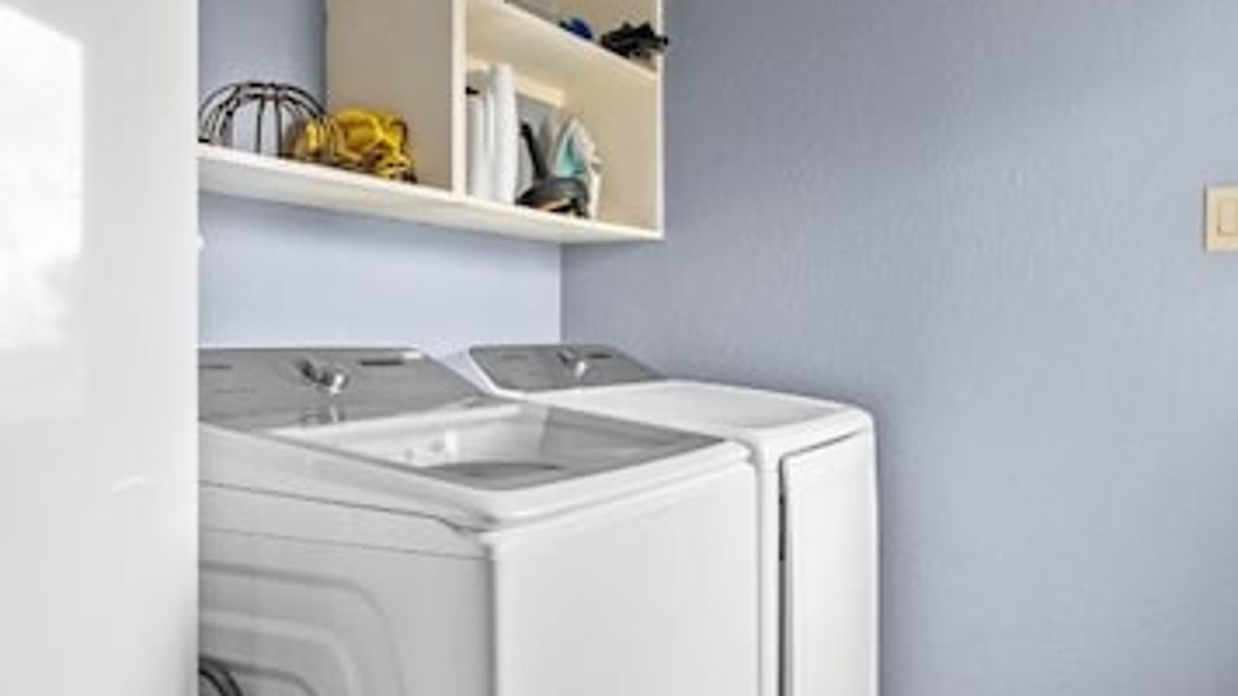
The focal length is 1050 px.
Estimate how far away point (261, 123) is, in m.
1.746
